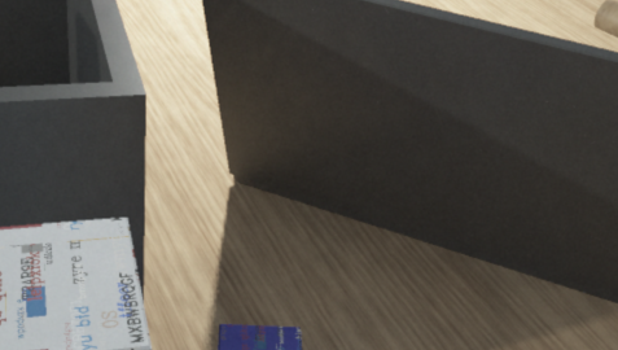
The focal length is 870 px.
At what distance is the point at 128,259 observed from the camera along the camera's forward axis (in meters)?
0.264

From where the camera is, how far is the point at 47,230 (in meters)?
0.272

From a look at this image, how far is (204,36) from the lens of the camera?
3.040 ft

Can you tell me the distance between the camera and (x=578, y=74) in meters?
0.483

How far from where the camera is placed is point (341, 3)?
20.08 inches

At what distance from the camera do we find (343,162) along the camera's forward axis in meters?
0.628

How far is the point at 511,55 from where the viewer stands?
49.1 centimetres

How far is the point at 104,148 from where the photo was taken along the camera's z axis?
36.6 centimetres
